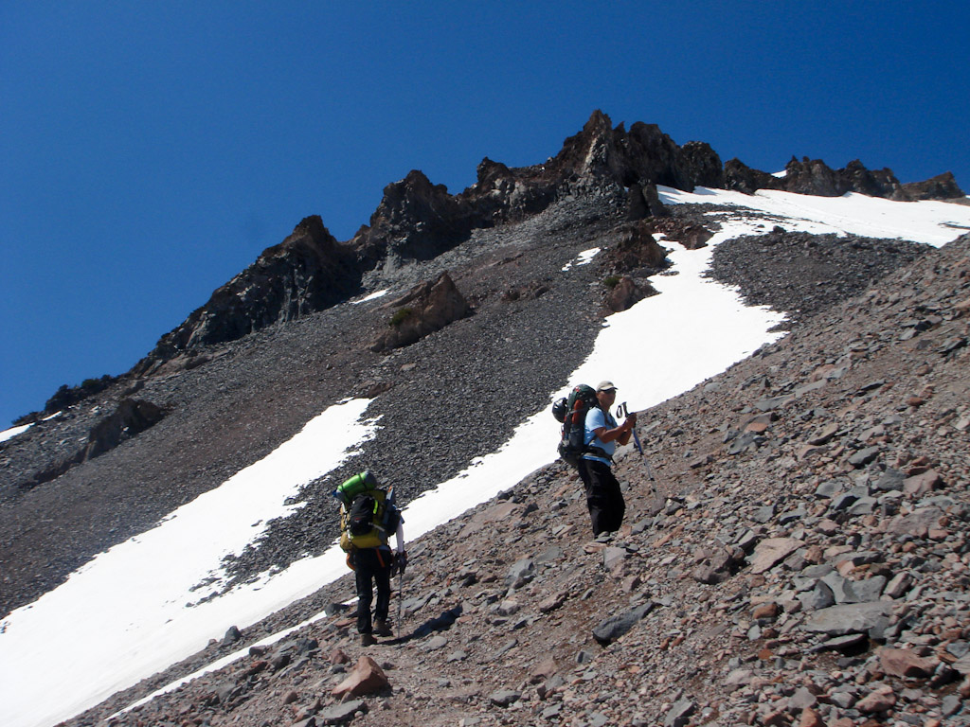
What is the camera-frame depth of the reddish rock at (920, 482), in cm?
494.1
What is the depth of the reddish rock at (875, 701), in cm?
328.7
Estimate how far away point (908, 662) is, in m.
3.408
